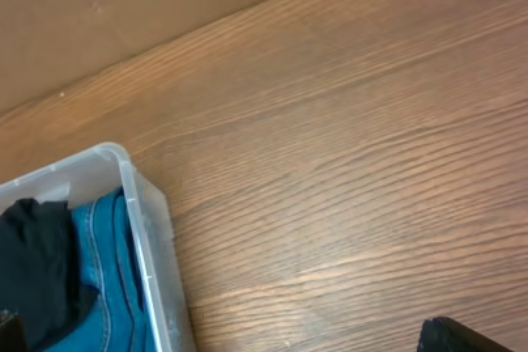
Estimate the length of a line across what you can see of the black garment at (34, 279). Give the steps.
Real size ~ 16.4 cm
Opposite edges: (10, 207), (56, 342)
Size in pixels = sqrt((56 - 10)**2 + (342 - 207)**2) = 143 px
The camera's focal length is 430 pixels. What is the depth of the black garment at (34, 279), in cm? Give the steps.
Depth = focal length * real size / size in pixels = 430 * 16.4 / 143 = 49.3 cm
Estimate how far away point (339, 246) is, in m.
0.488
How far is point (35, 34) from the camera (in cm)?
56.9
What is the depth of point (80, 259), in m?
0.494
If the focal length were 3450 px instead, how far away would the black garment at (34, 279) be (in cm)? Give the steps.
Depth = focal length * real size / size in pixels = 3450 * 16.4 / 143 = 395.7 cm
